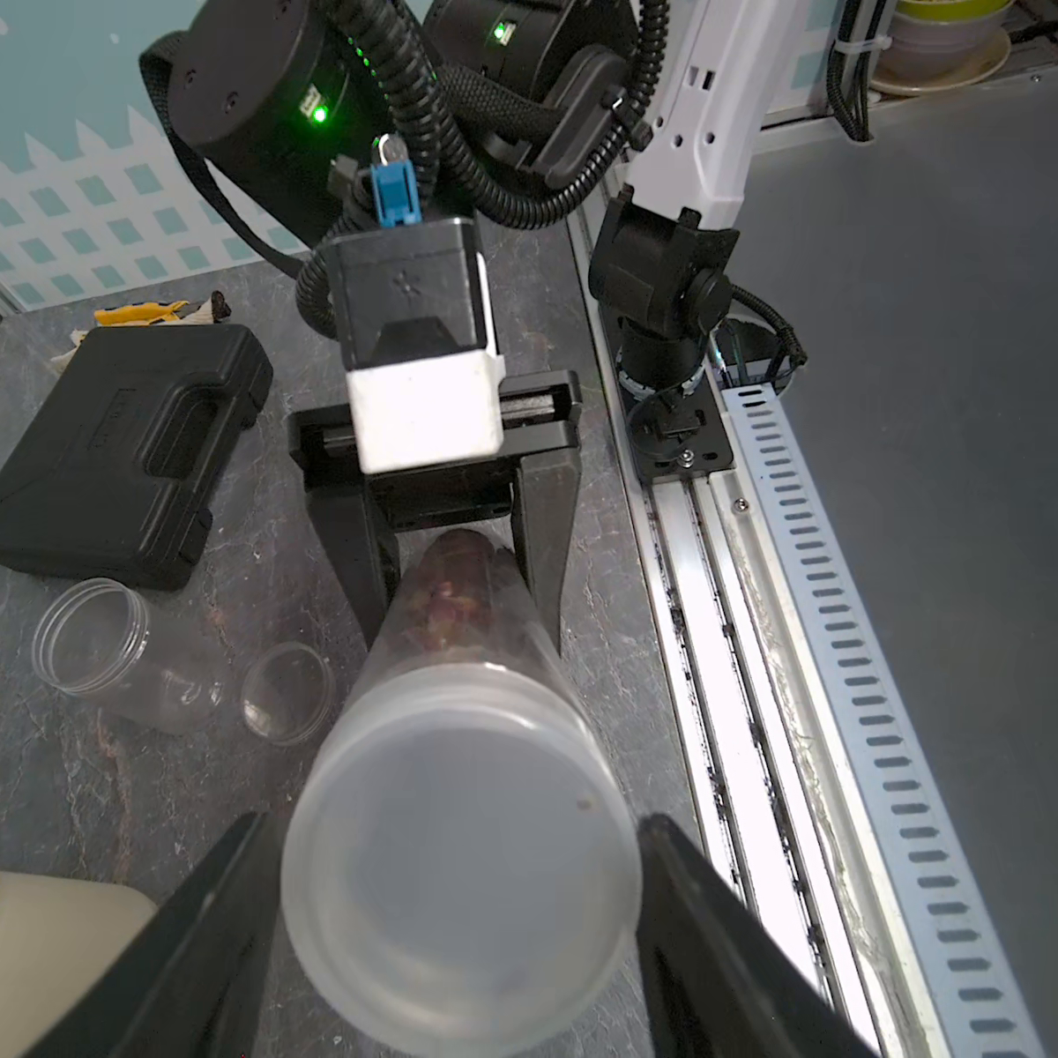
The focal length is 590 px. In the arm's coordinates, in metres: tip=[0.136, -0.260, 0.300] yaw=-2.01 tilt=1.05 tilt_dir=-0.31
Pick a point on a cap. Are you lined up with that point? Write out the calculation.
Cap: pixel (461, 879)
Spot straight below the gripper: (451, 847)
Offset right in the picture ≈ 0.003 m
Offset up in the picture ≈ -0.004 m
Picture right, in the arm's axes = (cos(yaw), sin(yaw)) = (cos(-2.01), sin(-2.01)) = (-0.425, -0.905)
Picture up, in the arm's axes = (-sin(yaw), cos(yaw)) = (0.905, -0.425)
Move = offset right × picture right + offset up × picture up = 0.003 × (-0.425, -0.905) + (-0.004) × (0.905, -0.425) = (-0.005, -0.001) m
Target = tip + move = (0.136, -0.260) + (-0.005, -0.001) = (0.131, -0.261) m
Distance to move = √((-0.005)² + (-0.001)²) = 0.005 m
Lined up (within 0.02 m)? 0.005 < 0.02, so yes
